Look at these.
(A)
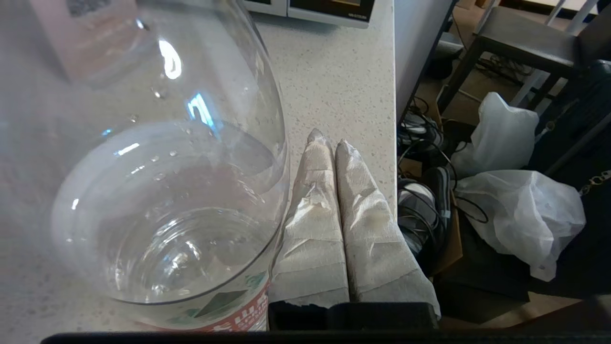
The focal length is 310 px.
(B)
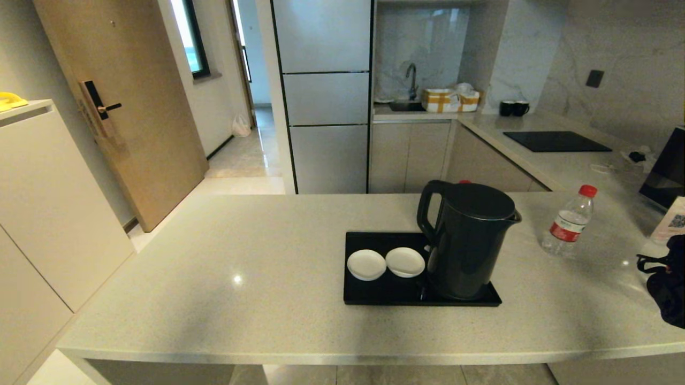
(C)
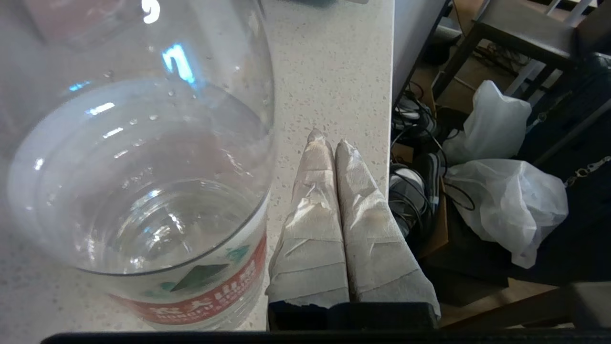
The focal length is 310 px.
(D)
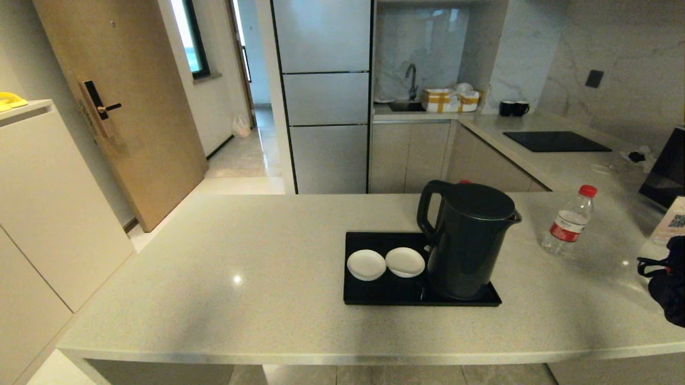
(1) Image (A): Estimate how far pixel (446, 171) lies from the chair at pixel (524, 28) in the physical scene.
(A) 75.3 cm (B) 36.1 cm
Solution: A
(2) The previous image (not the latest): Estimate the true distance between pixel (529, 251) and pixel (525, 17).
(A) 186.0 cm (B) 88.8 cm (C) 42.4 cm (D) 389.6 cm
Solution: B
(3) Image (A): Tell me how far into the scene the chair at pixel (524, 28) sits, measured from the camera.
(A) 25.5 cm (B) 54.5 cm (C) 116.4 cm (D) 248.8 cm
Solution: C
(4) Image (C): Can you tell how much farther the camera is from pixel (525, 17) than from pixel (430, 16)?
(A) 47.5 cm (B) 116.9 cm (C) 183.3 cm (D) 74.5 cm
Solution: A
